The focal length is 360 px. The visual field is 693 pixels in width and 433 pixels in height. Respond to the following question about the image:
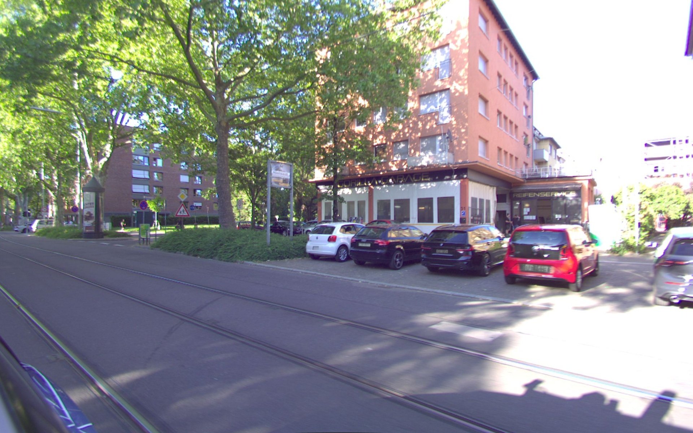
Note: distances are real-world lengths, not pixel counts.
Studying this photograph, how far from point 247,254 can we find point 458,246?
8.02 meters

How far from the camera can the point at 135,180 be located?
75.4m

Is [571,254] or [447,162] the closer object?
[571,254]

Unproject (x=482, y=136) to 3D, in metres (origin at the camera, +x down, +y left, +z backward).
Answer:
(-5.15, -9.57, -24.38)

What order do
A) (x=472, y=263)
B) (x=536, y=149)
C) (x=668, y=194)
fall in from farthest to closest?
(x=536, y=149) > (x=668, y=194) > (x=472, y=263)

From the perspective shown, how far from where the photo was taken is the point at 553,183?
2933 centimetres

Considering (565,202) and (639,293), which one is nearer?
(639,293)

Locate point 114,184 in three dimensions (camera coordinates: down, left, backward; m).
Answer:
(-5.95, 45.48, -72.40)

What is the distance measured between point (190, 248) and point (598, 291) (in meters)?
15.3

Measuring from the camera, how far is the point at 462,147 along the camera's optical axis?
2239 cm

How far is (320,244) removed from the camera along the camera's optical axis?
43.9 ft

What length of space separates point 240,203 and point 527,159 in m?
27.9

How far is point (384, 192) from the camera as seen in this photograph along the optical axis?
86.9 feet

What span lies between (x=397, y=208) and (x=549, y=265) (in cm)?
1752

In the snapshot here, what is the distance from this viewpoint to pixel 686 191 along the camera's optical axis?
107ft

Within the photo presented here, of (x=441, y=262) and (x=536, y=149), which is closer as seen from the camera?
(x=441, y=262)

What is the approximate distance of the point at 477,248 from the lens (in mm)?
9750

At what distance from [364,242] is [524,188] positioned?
2307 centimetres

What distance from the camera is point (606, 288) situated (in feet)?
27.2

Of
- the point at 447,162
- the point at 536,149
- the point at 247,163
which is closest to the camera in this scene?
the point at 447,162

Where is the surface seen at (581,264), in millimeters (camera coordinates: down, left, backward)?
(1065, -5355, -8013)

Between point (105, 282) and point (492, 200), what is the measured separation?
82.4ft

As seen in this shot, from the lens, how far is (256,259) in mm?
13823
